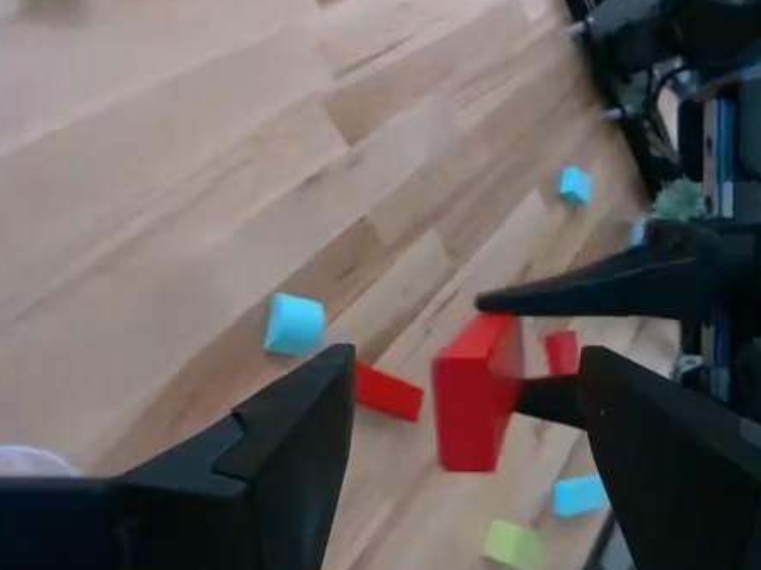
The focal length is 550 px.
how much do i slide the jaws over and up or down so they're lined up on the green block at x=513, y=543
[1] left 6 centimeters and down 29 centimeters [2] left 6 centimeters and up 29 centimeters [3] right 6 centimeters and down 29 centimeters [4] right 6 centimeters and up 29 centimeters
[3]
Which way should I jog the tool to line it up with the small red rectangular block at x=562, y=341, left or right?
[1] left [2] right
[2]
